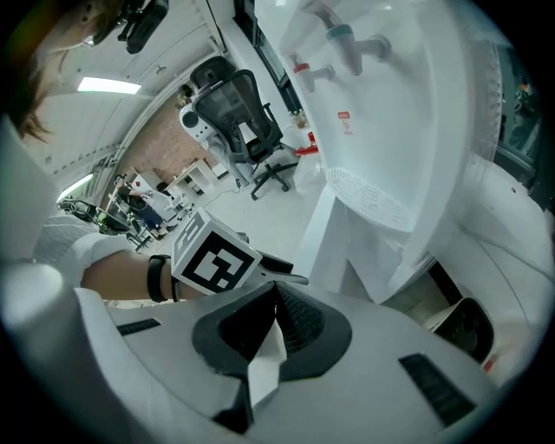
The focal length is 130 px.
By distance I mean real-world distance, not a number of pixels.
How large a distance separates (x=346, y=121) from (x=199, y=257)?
0.956 ft

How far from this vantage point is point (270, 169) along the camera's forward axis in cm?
140.4

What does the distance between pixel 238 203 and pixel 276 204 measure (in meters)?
0.628

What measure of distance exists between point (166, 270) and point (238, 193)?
180.6cm

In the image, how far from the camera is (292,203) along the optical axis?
3.598 feet

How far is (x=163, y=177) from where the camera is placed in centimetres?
300.5

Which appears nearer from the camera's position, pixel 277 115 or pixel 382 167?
pixel 382 167

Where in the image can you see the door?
(334, 233)

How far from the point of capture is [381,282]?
36.0cm

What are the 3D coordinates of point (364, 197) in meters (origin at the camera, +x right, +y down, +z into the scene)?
(0.149, -0.037, 0.200)

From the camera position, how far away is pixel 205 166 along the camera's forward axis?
2966 millimetres

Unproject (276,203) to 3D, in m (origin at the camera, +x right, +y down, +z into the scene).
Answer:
(-0.018, -0.145, 1.212)

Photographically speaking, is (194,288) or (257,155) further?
(257,155)

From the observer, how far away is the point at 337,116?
0.194 m

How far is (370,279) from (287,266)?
39.2 centimetres

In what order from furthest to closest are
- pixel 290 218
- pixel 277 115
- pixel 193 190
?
1. pixel 193 190
2. pixel 277 115
3. pixel 290 218

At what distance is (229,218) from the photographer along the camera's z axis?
57.76 inches

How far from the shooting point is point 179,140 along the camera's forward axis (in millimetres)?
2607
